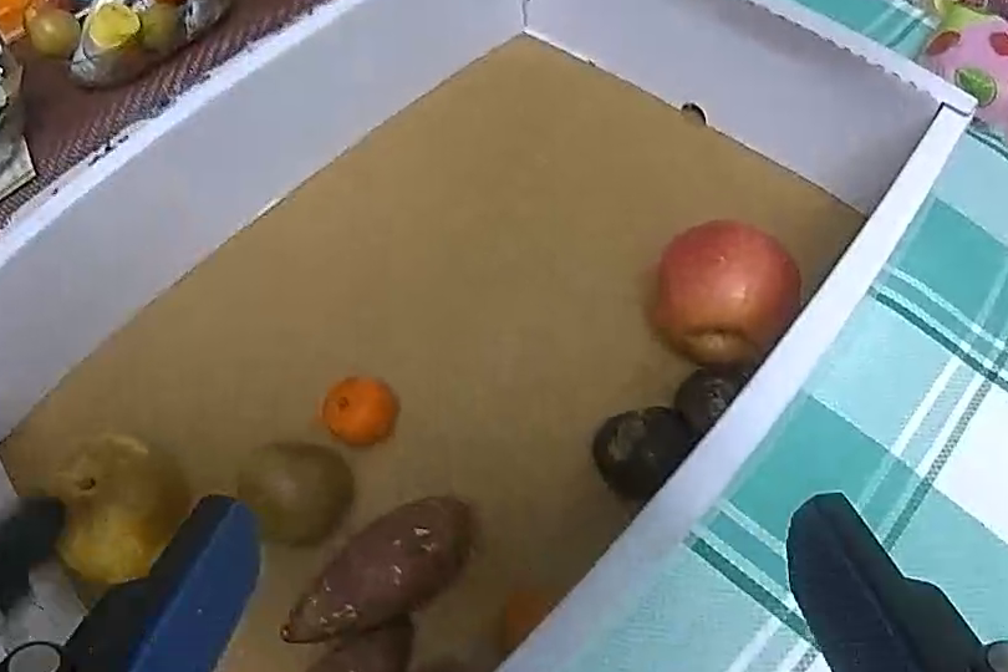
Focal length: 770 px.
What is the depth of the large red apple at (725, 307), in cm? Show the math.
Physical size: about 6.5 cm
Edge pixels: (718, 365), (737, 221)
Size in pixels = sqrt((737 - 718)^2 + (365 - 221)^2) = 145 px
Depth = focal length * physical size / size in pixels = 770 * 6.5 / 145 = 34.5 cm
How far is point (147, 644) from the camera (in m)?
0.080
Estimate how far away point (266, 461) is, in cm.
30.8
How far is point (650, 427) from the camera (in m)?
0.323
